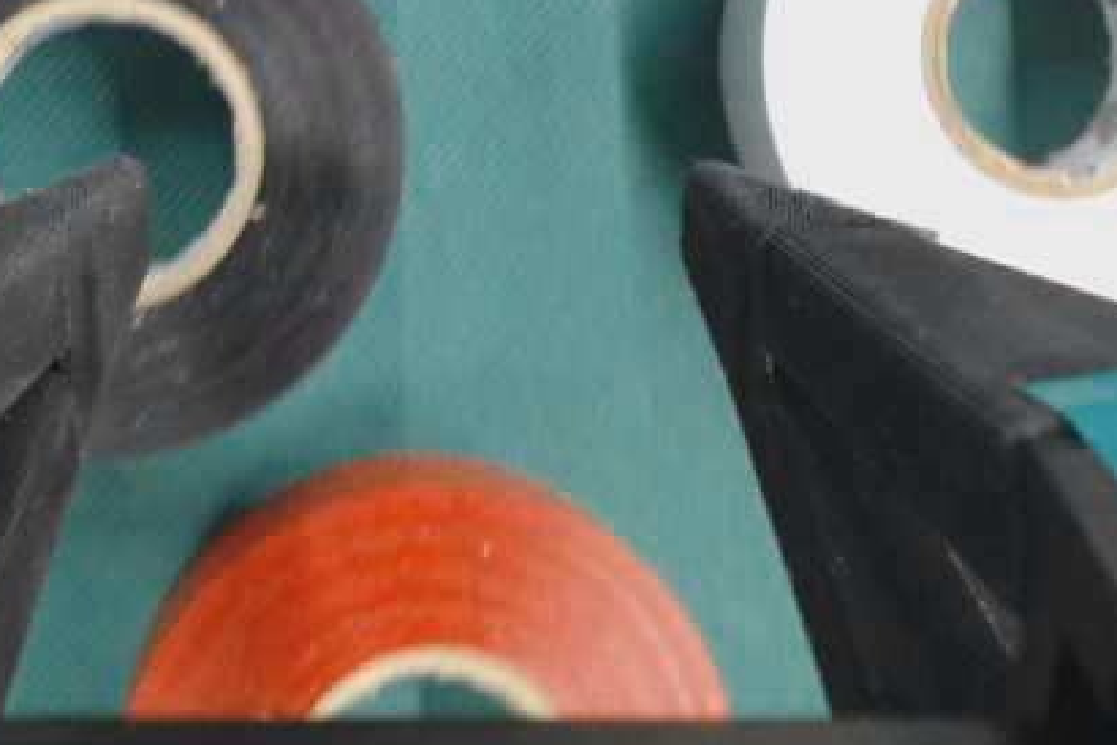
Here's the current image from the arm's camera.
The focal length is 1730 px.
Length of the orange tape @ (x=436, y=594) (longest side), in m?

It's about 0.058 metres long.

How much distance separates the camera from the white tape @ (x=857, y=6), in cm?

The depth is 20.7 centimetres.

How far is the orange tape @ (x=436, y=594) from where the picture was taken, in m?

I'd say 0.201 metres.

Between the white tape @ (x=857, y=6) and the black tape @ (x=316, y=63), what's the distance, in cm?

approx 6.5 centimetres

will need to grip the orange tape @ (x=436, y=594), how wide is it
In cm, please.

Looks like 2.7 centimetres.

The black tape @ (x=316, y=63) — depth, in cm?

I'd say 20.0 centimetres.

